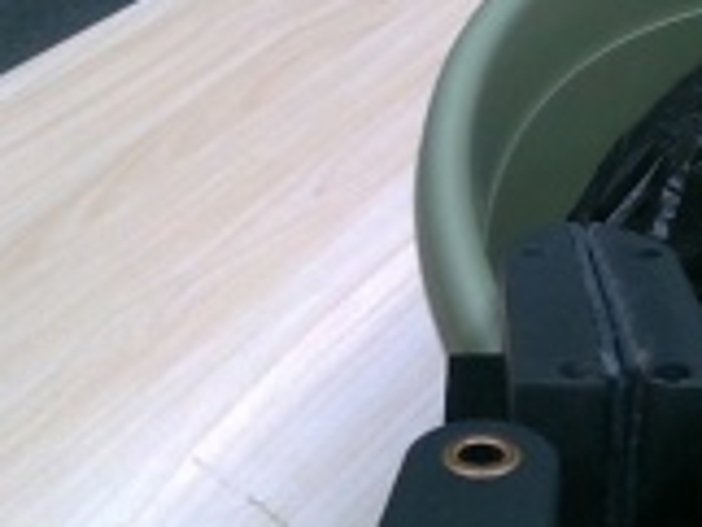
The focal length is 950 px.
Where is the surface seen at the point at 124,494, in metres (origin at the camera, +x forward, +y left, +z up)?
(0.345, 0.076, -0.080)

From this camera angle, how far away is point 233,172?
448mm

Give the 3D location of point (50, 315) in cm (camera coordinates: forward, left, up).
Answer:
(40.1, 11.8, -2.1)

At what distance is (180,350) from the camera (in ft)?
1.258

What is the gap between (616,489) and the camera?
8.3 cm

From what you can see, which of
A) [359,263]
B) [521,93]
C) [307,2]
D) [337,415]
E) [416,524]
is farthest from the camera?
[307,2]

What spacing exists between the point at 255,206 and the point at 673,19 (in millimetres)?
243

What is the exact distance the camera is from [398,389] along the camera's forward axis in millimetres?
363

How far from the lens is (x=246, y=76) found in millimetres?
494

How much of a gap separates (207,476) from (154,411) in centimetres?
3.6

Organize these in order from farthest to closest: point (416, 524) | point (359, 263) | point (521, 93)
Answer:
point (359, 263)
point (521, 93)
point (416, 524)

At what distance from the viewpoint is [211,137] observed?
46.6 cm

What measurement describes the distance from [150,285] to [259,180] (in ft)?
0.237

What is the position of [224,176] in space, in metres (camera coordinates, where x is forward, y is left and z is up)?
(0.447, 0.056, 0.040)

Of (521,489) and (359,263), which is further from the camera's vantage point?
(359,263)

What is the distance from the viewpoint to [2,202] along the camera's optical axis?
446mm

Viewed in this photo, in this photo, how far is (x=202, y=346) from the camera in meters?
0.385

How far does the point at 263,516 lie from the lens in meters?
0.334

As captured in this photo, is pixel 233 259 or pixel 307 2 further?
pixel 307 2

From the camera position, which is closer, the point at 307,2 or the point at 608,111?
the point at 608,111

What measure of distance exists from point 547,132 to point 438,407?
166mm

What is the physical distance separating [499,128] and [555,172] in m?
0.035

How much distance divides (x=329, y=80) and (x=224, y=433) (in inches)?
8.14
